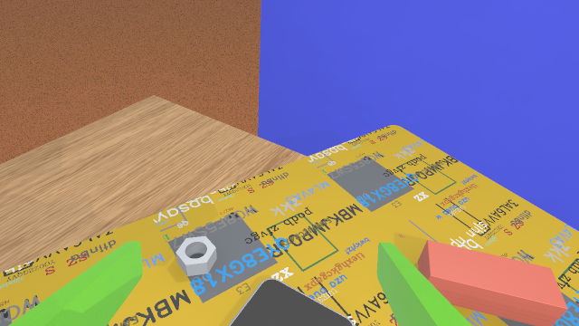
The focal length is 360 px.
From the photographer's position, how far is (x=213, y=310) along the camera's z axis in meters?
0.249

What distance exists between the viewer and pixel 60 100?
1.925m

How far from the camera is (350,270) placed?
285 millimetres

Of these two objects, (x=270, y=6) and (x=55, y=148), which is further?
(x=270, y=6)

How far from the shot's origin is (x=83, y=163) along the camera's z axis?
0.366 m

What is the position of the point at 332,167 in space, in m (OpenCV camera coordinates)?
(0.047, 0.005, 0.390)

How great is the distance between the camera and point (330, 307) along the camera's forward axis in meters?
0.258

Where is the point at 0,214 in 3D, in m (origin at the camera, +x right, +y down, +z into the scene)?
(-0.244, 0.043, 0.305)

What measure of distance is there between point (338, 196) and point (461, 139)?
33.5 cm

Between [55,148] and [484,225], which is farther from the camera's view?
[55,148]

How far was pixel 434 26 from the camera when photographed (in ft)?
1.721

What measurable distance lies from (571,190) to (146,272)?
593 millimetres

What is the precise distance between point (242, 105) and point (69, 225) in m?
1.775

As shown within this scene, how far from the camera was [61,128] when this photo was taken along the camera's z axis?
1.722 meters

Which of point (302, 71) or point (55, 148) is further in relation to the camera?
point (302, 71)

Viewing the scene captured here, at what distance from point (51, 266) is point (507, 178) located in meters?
0.613

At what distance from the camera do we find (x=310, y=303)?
0.819ft
